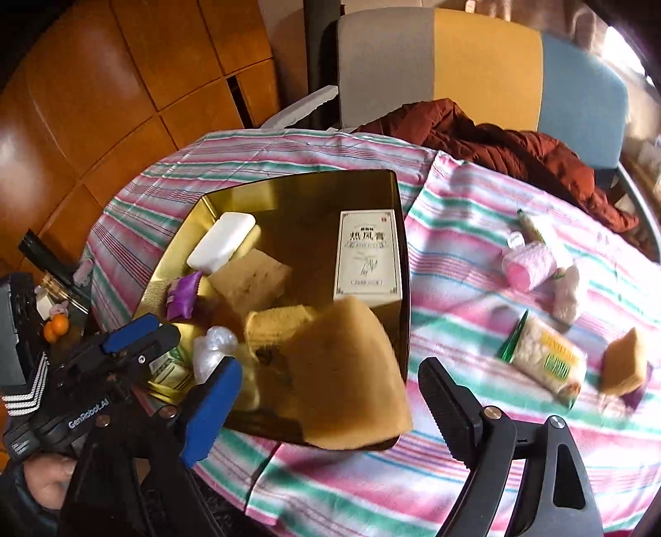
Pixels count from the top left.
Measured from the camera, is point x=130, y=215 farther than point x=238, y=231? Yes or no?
yes

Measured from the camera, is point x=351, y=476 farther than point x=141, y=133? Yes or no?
no

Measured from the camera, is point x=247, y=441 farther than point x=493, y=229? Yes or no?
no

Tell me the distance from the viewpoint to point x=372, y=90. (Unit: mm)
718

